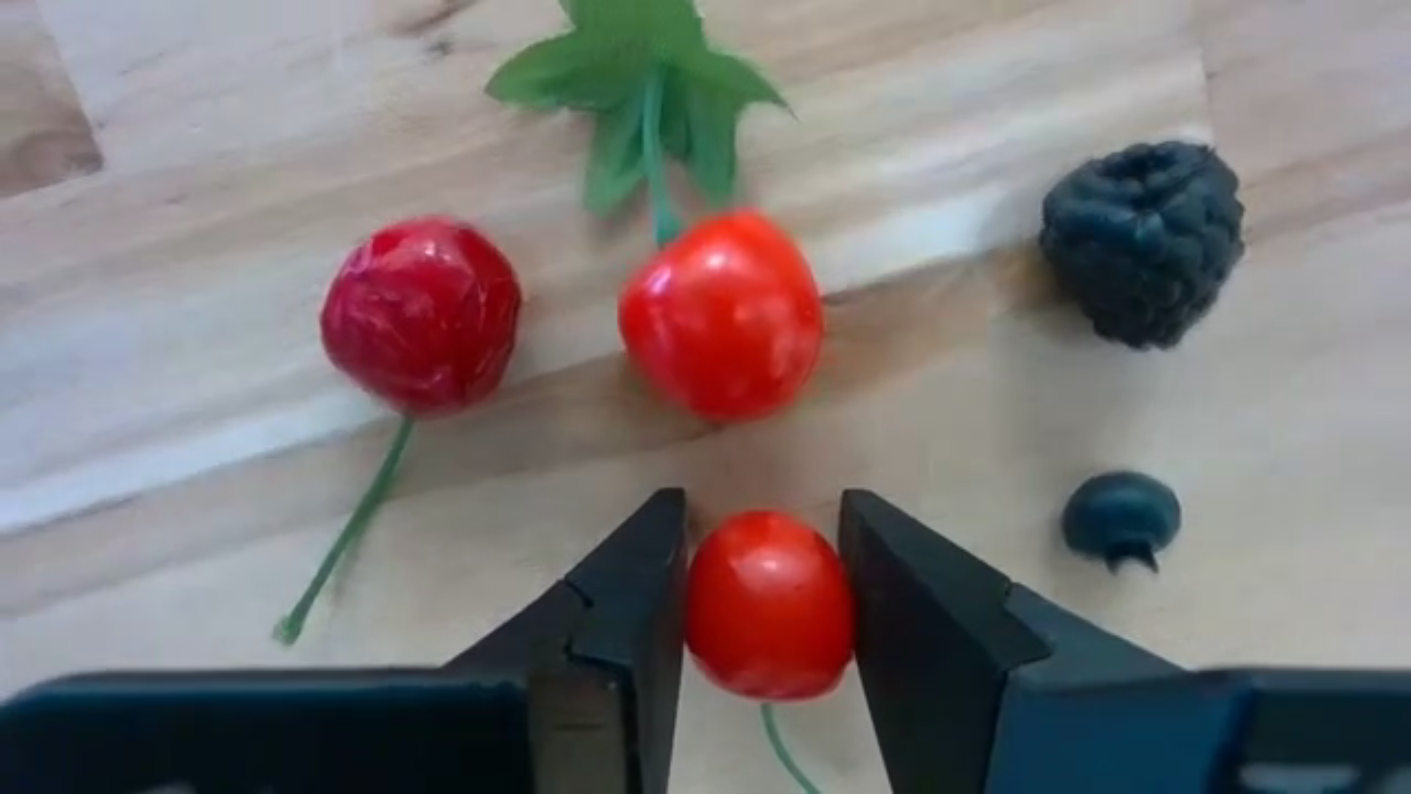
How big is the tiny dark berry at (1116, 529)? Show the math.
Physical size ≈ 1.4 cm
Opposite edges: (1101, 560), (1143, 475)
Size in pixels = √((1143 - 1101)² + (560 - 475)²) = 95 px
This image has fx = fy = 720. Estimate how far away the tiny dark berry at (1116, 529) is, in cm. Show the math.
Distance from the camera = focal length × physical size / size in pixels = 720 × 1.4 / 95 = 10.6 cm
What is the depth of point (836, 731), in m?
0.12
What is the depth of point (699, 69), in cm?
9.7
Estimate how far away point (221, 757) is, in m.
0.04
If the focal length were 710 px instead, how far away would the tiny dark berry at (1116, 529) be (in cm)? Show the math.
Distance from the camera = focal length × physical size / size in pixels = 710 × 1.4 / 95 = 10.5 cm
